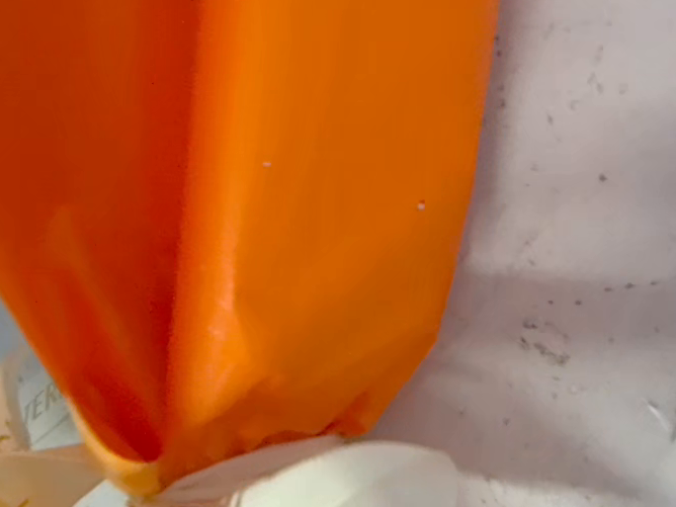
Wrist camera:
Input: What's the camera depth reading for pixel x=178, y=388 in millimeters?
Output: 155
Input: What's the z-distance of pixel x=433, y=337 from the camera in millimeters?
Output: 174
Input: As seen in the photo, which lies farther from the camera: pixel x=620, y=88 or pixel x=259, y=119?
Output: pixel x=620, y=88
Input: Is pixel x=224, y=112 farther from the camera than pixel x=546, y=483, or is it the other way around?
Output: pixel x=546, y=483
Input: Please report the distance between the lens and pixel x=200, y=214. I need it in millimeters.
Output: 145
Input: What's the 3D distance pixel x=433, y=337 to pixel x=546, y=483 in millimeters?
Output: 43
